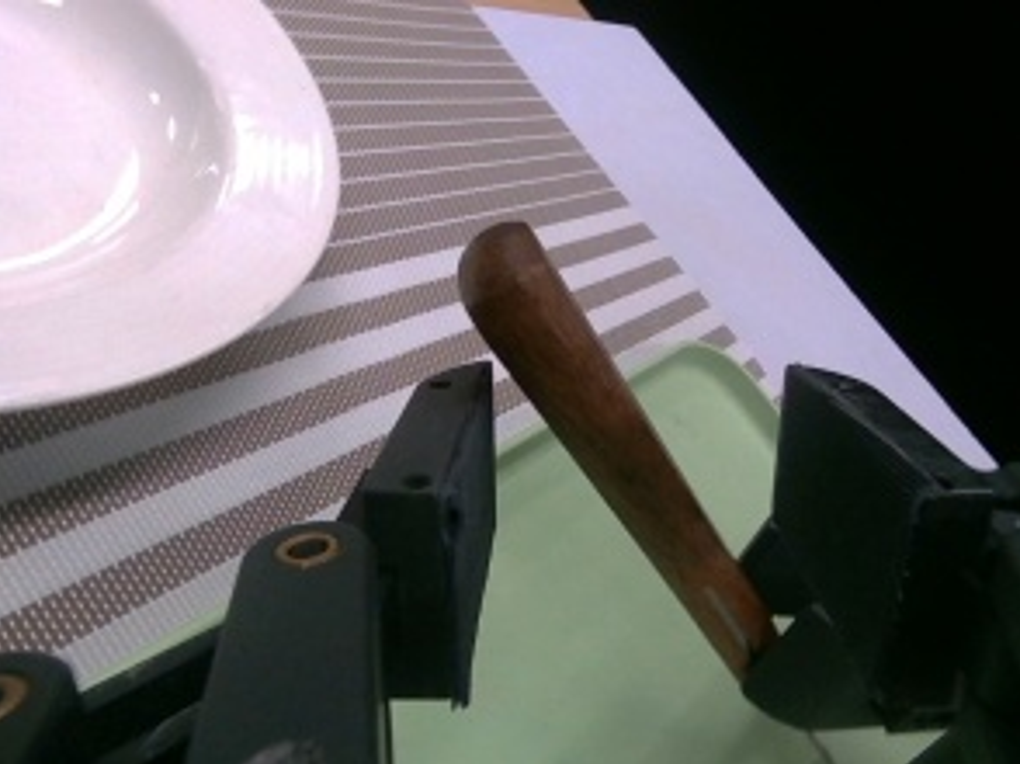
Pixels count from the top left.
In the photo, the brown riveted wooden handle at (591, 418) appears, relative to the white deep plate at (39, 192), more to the right.
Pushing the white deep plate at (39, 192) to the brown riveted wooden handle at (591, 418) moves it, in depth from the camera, closer
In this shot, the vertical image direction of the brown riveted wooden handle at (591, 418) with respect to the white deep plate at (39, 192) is down.
